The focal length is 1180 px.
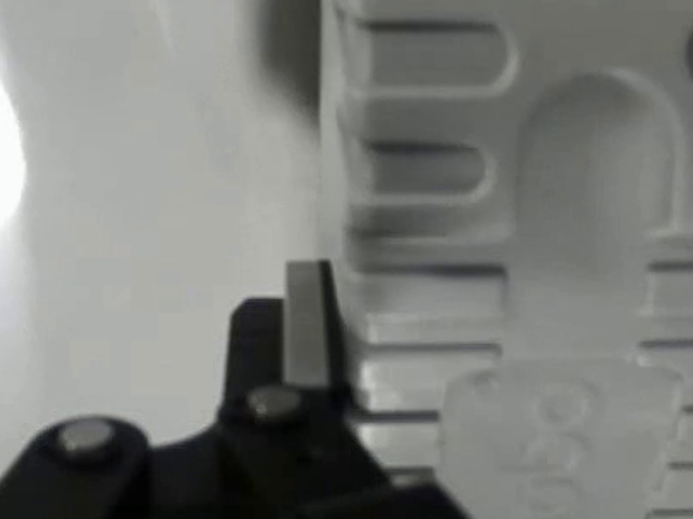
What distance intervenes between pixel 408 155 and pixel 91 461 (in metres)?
0.05

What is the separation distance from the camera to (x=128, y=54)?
0.558 feet

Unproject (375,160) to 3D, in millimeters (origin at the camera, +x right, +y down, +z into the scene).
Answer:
(3, -11, 131)

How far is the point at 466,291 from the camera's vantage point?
0.459 ft

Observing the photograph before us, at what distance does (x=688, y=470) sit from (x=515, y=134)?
5.5cm

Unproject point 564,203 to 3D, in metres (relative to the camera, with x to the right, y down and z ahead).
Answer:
(0.025, -0.007, 0.136)

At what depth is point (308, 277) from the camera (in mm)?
163

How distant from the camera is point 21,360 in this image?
0.672 feet

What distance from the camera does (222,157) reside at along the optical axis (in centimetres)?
18.4

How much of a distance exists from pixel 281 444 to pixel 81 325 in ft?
0.30

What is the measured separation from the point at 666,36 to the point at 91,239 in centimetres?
10.1

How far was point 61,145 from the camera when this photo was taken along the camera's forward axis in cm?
17.8

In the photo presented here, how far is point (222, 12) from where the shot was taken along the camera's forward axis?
0.553 ft

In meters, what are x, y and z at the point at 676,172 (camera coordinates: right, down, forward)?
(0.038, -0.010, 0.135)

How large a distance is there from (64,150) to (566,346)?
82 mm

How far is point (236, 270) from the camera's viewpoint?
19.9cm

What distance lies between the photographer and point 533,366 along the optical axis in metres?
0.15
